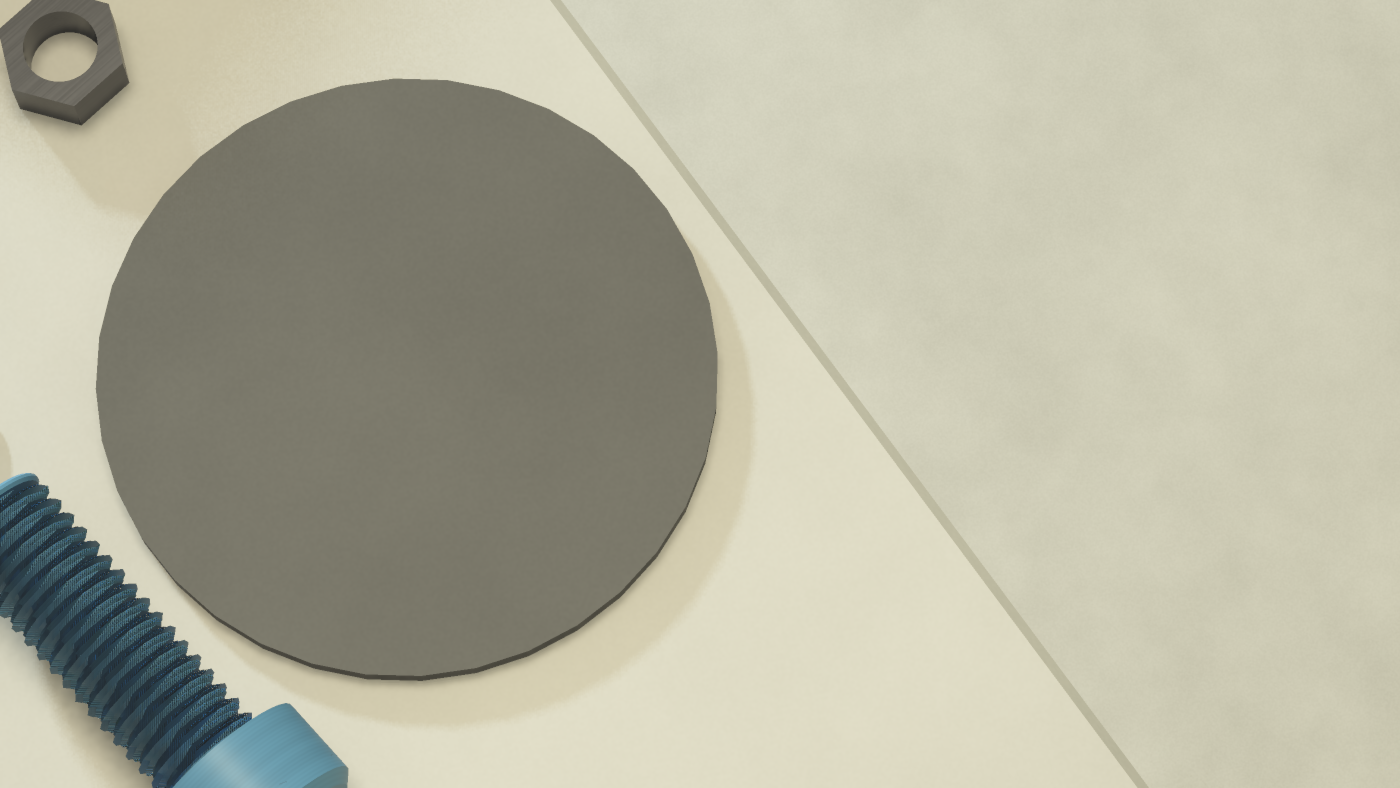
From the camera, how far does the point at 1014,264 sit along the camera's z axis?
4.494 ft

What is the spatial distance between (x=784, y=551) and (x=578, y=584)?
0.116ft

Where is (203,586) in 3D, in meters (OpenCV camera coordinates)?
(-0.082, 0.032, 0.698)

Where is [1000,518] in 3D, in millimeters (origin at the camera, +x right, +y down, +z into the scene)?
(96, 40, 1347)

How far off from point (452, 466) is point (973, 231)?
684 millimetres

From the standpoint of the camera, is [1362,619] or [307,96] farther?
[1362,619]

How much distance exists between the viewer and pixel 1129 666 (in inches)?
52.54

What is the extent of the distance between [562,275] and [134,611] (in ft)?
0.31

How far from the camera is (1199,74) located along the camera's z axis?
1388mm

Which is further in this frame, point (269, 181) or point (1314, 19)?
point (1314, 19)

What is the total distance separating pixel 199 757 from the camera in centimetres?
67.0

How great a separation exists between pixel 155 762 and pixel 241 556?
0.04 m

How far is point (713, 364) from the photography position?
71.0 centimetres

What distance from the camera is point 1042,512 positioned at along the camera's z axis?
1348mm

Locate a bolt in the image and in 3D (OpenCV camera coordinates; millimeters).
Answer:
[139,662], at (-90, 43, 675)

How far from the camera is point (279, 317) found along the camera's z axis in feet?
2.33

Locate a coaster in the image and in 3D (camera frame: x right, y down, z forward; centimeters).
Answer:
[407,379], at (-4.9, -0.2, 70.8)

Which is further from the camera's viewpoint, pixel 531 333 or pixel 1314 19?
pixel 1314 19

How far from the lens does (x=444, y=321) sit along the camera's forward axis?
0.71 metres
